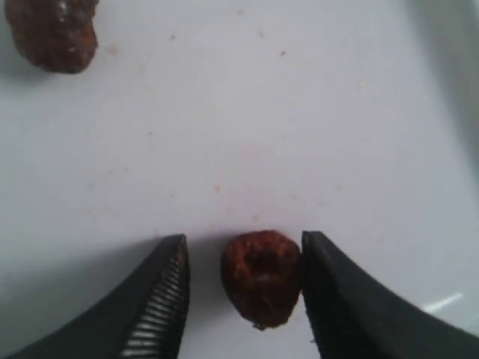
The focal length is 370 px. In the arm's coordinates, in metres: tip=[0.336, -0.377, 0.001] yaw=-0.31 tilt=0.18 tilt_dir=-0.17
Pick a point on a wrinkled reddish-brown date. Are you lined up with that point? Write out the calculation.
Wrinkled reddish-brown date: pixel (262, 262)
Spot straight below the gripper: (243, 260)
Offset right in the picture ≈ 0.003 m
Offset up in the picture ≈ 0.007 m
Picture right, in the arm's axes = (cos(yaw), sin(yaw)) = (cos(-0.31), sin(-0.31)) = (0.952, -0.305)
Picture up, in the arm's axes = (-sin(yaw), cos(yaw)) = (0.305, 0.952)
Move = offset right · picture right + offset up · picture up = 0.003 · (0.952, -0.305) + 0.007 · (0.305, 0.952) = (0.005, 0.006) m
Goal = tip + move = (0.336, -0.377) + (0.005, 0.006) = (0.341, -0.371) m
Length of the move = √(0.005² + 0.006²) = 0.008 m
Lined up (within 0.02 m)? 0.008 < 0.02, so yes
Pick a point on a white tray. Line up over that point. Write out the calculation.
White tray: pixel (218, 119)
Spot straight below the gripper: (243, 260)
Offset right in the picture ≈ -0.006 m
Offset up in the picture ≈ 0.045 m
Picture right, in the arm's axes = (cos(yaw), sin(yaw)) = (cos(-0.31), sin(-0.31)) = (0.952, -0.305)
Picture up, in the arm's axes = (-sin(yaw), cos(yaw)) = (0.305, 0.952)
Move = offset right · picture right + offset up · picture up = -0.006 · (0.952, -0.305) + 0.045 · (0.305, 0.952) = (0.008, 0.045) m
Goal = tip + move = (0.336, -0.377) + (0.008, 0.045) = (0.344, -0.332) m
Length of the move = √(0.008² + 0.045²) = 0.046 m
Lined up to begin with (within 0.02 m)? 0.046 ≥ 0.02, so no
